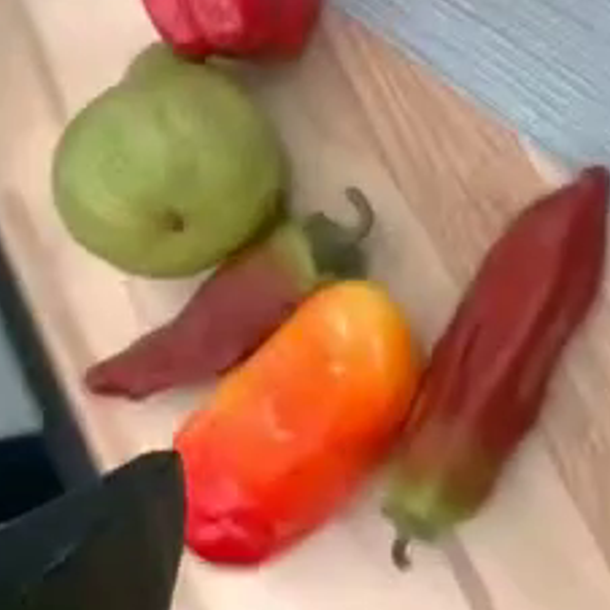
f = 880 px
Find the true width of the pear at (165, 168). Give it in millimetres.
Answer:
Close to 81 millimetres.
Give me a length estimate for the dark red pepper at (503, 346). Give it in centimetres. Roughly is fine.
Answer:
15 centimetres.
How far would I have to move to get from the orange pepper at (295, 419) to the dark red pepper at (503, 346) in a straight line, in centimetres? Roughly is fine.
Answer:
I'd say 7 centimetres.
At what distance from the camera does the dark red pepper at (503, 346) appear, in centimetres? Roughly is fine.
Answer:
Depth: 28 centimetres.
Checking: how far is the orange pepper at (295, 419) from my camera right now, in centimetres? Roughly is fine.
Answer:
The orange pepper at (295, 419) sits about 29 centimetres away.
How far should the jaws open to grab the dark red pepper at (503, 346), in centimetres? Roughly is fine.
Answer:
4 centimetres
